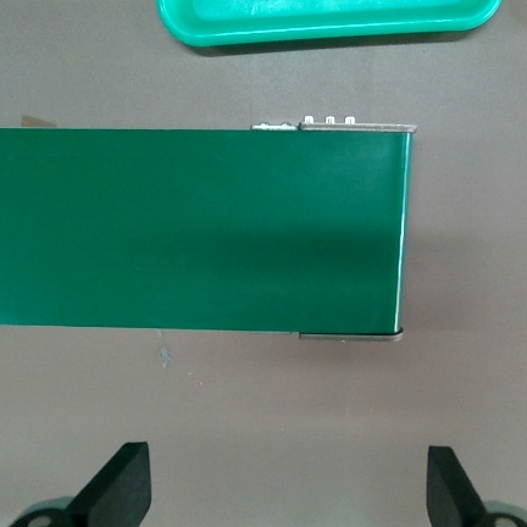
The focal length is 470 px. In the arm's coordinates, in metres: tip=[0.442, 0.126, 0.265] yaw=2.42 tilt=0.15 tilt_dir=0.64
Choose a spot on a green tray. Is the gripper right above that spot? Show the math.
Green tray: at (205, 18)
Going straight down, the gripper lands at: (315, 295)
Offset right in the picture ≈ -0.083 m
Offset up in the picture ≈ 0.205 m
Picture right, in the arm's axes = (cos(yaw), sin(yaw)) = (cos(2.42), sin(2.42)) = (-0.751, 0.661)
Picture up, in the arm's axes = (-sin(yaw), cos(yaw)) = (-0.661, -0.751)
Move = offset right · picture right + offset up · picture up = -0.083 · (-0.751, 0.661) + 0.205 · (-0.661, -0.751) = (-0.073, -0.209) m
Target = tip + move = (0.442, 0.126) + (-0.073, -0.209) = (0.369, -0.083) m
Distance to move = √((-0.073)² + (-0.209)²) = 0.221 m
Lined up (within 0.02 m)? 0.221 ≥ 0.02, so no
